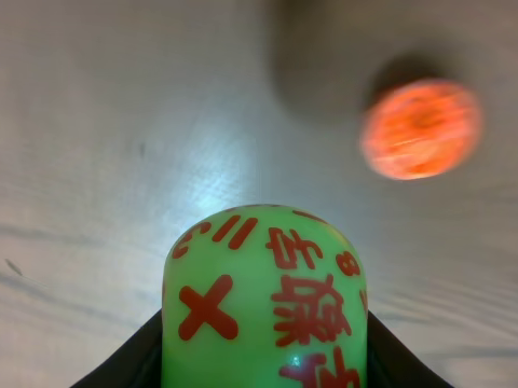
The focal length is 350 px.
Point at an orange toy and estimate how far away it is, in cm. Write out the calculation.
Location: (422, 130)
Edge pixels: (362, 149), (478, 111)
Size in pixels = √((478 − 362)² + (149 − 111)²) = 122 px
True size ≈ 6.9 cm
Depth = focal length × true size ÷ size in pixels = 350 × 6.9 ÷ 122 = 19.8 cm
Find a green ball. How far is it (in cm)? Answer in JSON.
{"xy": [263, 283], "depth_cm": 6.9}
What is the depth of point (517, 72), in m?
0.194
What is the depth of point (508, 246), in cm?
23.8
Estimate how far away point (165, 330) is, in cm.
7.2
